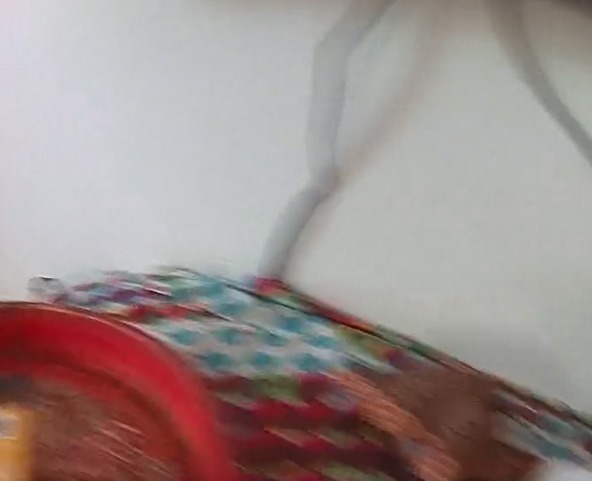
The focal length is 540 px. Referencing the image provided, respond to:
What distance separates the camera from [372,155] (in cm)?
42.0

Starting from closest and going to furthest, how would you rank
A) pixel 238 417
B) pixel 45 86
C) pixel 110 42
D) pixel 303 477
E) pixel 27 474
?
pixel 27 474 → pixel 303 477 → pixel 238 417 → pixel 110 42 → pixel 45 86

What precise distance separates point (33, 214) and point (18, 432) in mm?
459

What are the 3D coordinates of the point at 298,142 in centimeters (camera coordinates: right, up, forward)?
(0.4, 8.0, 44.3)

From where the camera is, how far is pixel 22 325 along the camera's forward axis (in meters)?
0.354

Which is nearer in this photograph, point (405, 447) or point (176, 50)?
point (405, 447)

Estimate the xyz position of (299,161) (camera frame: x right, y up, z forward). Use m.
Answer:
(0.004, 0.065, 0.449)

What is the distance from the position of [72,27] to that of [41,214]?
9.43 inches

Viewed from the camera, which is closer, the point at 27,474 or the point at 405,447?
the point at 27,474

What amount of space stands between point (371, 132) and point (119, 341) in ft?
0.796

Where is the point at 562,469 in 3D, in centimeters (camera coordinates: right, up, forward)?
(16.2, -11.7, 27.0)

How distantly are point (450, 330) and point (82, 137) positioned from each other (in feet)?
1.346

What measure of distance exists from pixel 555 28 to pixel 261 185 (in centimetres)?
27.8

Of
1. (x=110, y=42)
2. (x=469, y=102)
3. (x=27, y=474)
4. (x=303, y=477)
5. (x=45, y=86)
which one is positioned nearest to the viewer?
(x=27, y=474)

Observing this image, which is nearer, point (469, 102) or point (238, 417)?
point (238, 417)

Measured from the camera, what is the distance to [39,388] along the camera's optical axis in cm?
32.6

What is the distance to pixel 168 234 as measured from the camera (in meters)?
0.533

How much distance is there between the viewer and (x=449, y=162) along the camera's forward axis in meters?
0.394

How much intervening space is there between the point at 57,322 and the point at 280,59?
0.268 metres

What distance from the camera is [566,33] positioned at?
1.068 feet

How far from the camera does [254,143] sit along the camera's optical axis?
0.461 m

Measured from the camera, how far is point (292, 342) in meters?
0.419

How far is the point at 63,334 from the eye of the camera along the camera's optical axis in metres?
0.354
